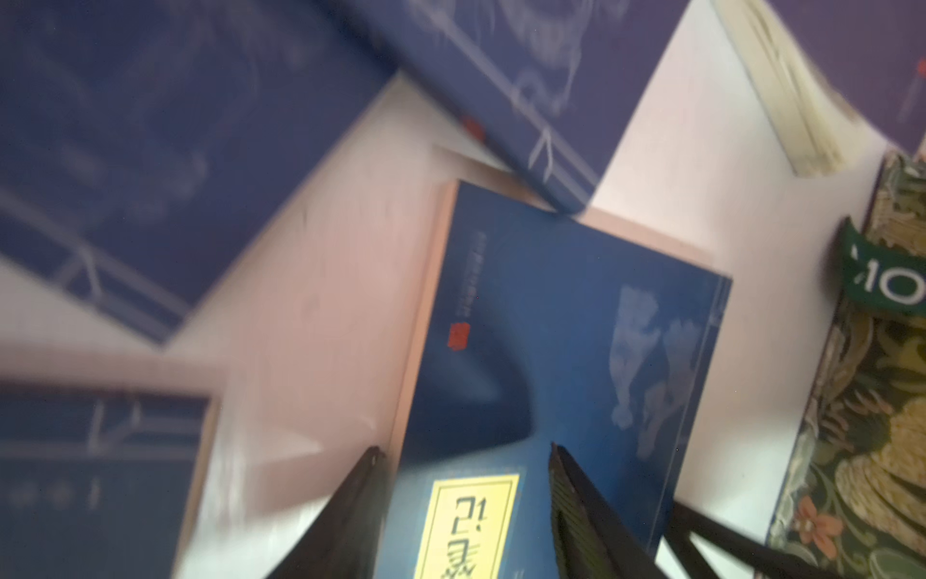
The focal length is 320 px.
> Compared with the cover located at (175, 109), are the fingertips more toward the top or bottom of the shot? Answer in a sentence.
The fingertips are closer to the bottom edge than the cover located at (175, 109).
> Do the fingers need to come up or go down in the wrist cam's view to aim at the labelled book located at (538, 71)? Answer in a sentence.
In the wrist camera frame, the gripper points at the labelled book located at (538, 71) by going up.
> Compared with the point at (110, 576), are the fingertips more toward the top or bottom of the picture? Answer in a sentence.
The fingertips are nearer the top of the picture than the point at (110, 576).
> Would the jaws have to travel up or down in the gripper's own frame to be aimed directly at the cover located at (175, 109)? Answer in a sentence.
In gripper coordinates, pointing straight at the cover located at (175, 109) requires the gripper to move up.
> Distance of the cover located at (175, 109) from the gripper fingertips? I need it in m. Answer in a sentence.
The separation between the fingertips and the cover located at (175, 109) measures 0.104 meters.
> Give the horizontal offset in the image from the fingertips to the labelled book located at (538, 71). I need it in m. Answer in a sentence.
The lateral move that lines the hand up with the labelled book located at (538, 71) is 0.018 meters to the right.
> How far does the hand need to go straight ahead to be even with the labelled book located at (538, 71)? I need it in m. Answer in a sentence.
Ignoring sideways offset, the labelled book located at (538, 71) is ahead of the fingertips along the tool axis by 0.029 meters.
